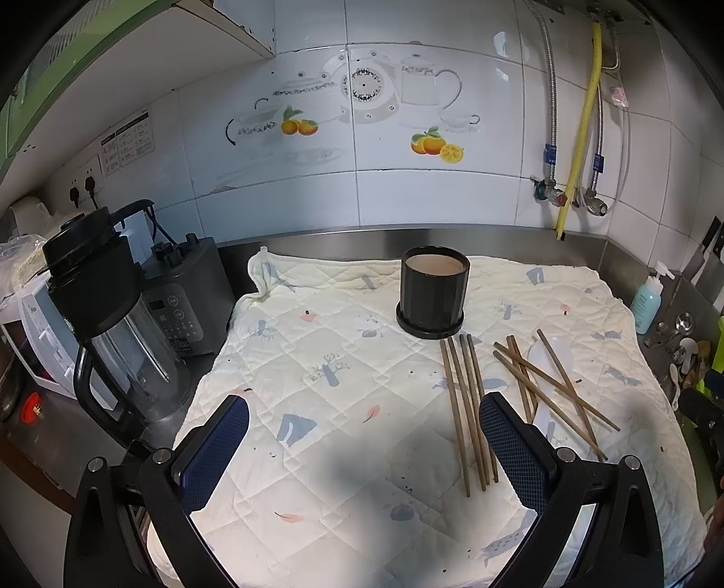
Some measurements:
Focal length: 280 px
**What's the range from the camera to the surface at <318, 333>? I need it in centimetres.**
Roughly 44.7 centimetres from the viewpoint.

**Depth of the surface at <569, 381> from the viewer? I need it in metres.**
Roughly 0.301 metres.

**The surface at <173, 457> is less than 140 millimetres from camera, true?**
Yes.

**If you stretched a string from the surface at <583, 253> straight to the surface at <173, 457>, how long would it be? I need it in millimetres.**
roughly 784 millimetres

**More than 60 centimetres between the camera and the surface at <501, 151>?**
No.

